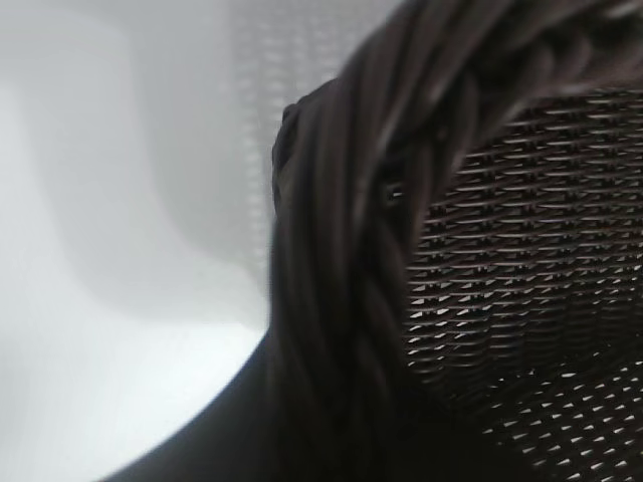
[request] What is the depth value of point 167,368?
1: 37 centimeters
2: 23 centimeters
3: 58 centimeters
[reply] 2
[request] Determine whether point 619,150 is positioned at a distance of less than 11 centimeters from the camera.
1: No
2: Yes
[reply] 1
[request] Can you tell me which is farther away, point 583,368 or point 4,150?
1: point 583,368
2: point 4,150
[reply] 1
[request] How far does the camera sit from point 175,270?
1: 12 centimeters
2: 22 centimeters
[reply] 2
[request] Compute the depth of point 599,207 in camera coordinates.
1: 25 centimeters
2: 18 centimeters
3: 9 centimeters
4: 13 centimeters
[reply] 1
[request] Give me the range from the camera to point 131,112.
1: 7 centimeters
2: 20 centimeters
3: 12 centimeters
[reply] 2
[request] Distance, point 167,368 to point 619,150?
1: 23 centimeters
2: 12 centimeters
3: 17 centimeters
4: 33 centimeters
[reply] 1
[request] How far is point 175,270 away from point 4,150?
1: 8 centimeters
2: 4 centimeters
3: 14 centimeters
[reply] 1
